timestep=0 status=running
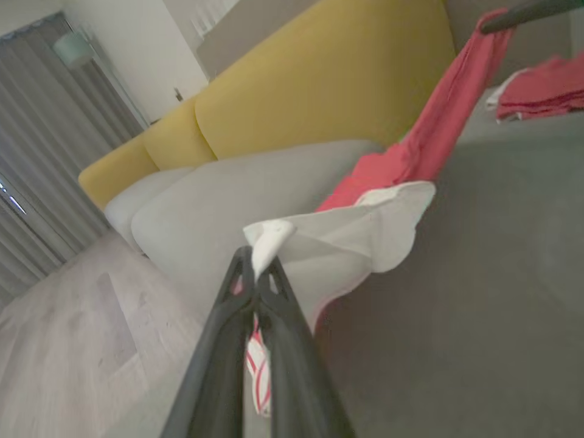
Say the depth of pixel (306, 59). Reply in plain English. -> The z-distance from the camera to pixel (306, 59) is 82 cm.
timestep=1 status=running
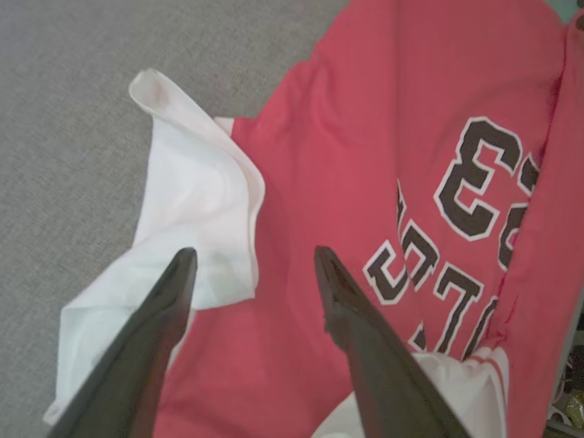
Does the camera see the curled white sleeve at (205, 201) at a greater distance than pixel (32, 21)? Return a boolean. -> False
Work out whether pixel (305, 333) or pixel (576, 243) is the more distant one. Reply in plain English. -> As for pixel (305, 333) and pixel (576, 243), the farther away is pixel (576, 243).
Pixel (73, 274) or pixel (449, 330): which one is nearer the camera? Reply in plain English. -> In the comparison between pixel (73, 274) and pixel (449, 330), the closer to the camera is pixel (73, 274).
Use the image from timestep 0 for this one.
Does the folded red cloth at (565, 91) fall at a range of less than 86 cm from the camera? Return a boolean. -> True
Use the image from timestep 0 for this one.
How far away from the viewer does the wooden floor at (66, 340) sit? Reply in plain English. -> The depth of the wooden floor at (66, 340) is 133 cm.
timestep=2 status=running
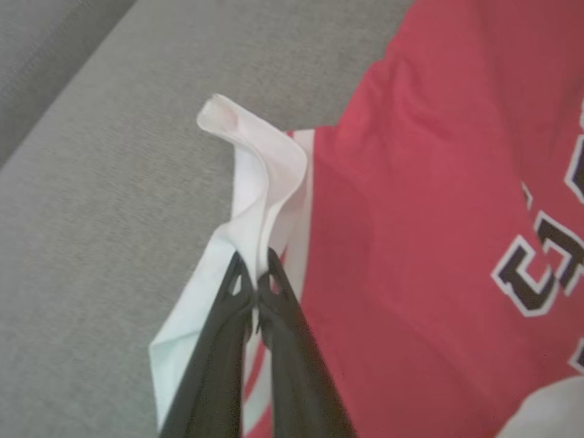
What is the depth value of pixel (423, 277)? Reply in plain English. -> From where the picture was taken, pixel (423, 277) is about 12 cm away.
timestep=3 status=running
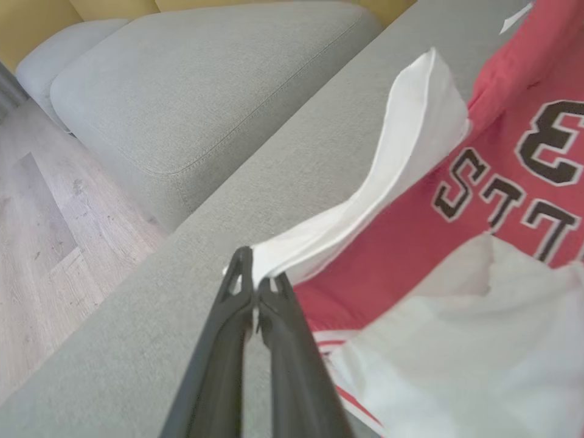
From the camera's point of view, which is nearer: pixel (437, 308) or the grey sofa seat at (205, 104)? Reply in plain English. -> Of pixel (437, 308) and the grey sofa seat at (205, 104), the shallower in depth is pixel (437, 308).
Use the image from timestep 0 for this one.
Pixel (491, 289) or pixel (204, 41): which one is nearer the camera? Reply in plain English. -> Looking at pixel (491, 289) and pixel (204, 41), what sits nearer the lens is pixel (491, 289).
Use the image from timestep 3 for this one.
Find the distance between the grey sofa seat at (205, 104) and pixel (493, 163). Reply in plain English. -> From the grey sofa seat at (205, 104) to pixel (493, 163) it is 42 cm.
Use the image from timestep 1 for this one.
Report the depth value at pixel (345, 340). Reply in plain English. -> Pixel (345, 340) sits 8 cm from the camera.
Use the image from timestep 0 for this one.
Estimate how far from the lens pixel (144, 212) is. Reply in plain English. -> Along the camera's viewing axis, pixel (144, 212) is 121 cm out.
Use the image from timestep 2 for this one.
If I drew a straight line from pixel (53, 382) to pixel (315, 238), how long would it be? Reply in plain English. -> The 3D distance between pixel (53, 382) and pixel (315, 238) comes to 14 cm.
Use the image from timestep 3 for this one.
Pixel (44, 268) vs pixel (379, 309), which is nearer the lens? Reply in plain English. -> Of pixel (44, 268) and pixel (379, 309), nearest the camera position is pixel (379, 309).
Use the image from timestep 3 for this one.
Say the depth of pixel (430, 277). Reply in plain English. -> The photo places pixel (430, 277) at a depth of 18 cm.
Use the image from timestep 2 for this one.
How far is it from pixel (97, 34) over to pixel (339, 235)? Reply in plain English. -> Pixel (97, 34) and pixel (339, 235) are 38 cm apart.
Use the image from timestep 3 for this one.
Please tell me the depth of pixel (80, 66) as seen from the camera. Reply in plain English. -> Pixel (80, 66) lies at roughly 90 cm from the camera.
